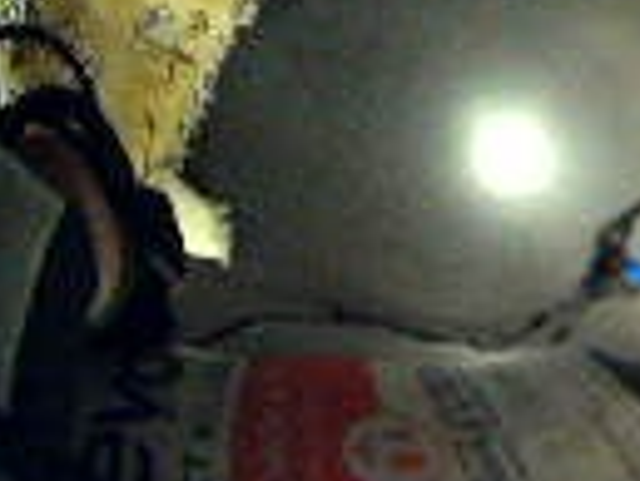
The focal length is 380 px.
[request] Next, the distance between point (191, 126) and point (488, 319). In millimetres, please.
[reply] 339 millimetres
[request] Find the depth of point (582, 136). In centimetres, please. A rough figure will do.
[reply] 26 centimetres
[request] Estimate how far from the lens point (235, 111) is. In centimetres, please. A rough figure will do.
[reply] 27 centimetres
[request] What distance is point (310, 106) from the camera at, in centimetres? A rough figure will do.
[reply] 27 centimetres
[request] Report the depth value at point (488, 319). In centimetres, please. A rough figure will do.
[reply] 39 centimetres
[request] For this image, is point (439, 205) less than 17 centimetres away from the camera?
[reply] no
